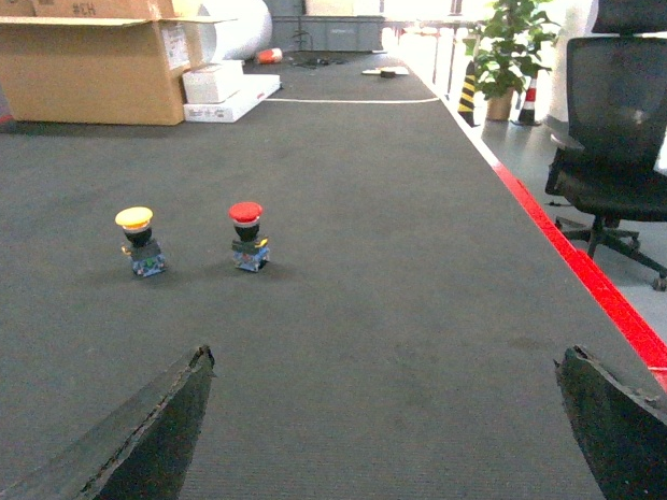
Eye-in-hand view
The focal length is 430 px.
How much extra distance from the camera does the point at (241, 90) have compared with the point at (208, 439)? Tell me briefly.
0.994 m more distance.
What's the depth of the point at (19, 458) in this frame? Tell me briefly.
Close to 0.318 m.
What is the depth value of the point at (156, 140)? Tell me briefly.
Estimated at 1.047 m.
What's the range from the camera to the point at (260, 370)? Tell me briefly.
The point at (260, 370) sits about 0.391 m away.
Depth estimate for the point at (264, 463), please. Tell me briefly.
About 0.312 m.
